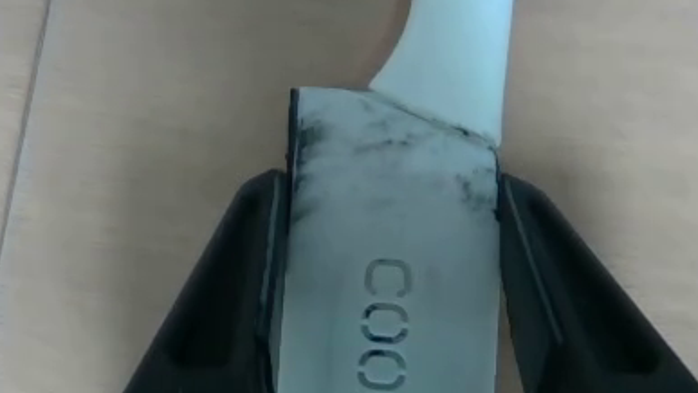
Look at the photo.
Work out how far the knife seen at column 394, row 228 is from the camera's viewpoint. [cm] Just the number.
11.8
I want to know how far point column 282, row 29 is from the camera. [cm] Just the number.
14.2
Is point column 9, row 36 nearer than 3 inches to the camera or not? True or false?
False
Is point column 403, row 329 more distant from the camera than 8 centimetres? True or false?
True
